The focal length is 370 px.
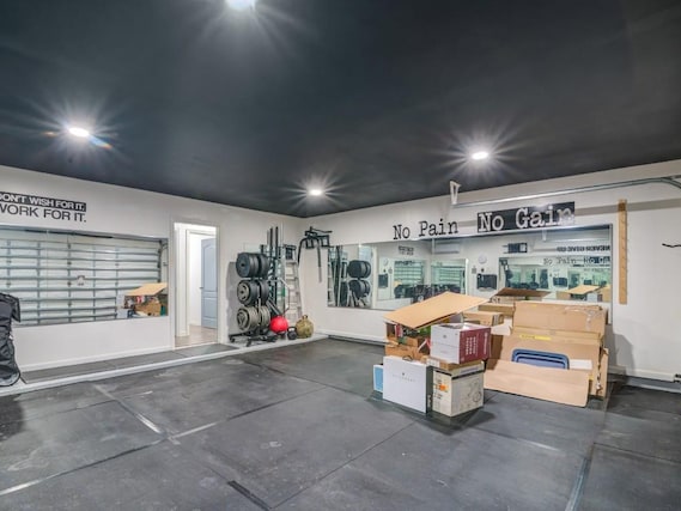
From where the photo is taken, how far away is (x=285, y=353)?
618 centimetres

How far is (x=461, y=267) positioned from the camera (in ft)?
20.5

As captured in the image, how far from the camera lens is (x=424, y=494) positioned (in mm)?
2297

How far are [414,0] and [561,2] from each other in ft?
2.47

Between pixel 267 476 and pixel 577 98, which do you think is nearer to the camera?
pixel 267 476

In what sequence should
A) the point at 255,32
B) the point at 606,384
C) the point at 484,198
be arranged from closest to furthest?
the point at 255,32
the point at 606,384
the point at 484,198

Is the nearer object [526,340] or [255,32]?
[255,32]

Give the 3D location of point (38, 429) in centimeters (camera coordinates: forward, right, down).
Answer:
(309, -262, 151)

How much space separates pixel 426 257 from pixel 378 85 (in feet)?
14.2

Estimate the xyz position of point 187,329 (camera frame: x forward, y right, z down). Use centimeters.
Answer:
(782, -332, 160)

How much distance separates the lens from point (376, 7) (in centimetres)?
190

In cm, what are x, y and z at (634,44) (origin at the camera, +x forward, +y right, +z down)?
(228, 176, -126)

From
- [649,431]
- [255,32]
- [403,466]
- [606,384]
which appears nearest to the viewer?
[255,32]

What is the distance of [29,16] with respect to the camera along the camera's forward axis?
6.20 ft

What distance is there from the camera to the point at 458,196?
244 inches

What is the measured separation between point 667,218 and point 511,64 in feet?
11.7

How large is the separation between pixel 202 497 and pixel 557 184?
553 cm

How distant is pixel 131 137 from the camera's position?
362 cm

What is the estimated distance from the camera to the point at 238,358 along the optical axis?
5.77m

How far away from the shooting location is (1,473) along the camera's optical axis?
94.7 inches

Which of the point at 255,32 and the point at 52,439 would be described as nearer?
the point at 255,32

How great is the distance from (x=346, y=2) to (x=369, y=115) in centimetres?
137

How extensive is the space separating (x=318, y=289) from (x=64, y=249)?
185 inches
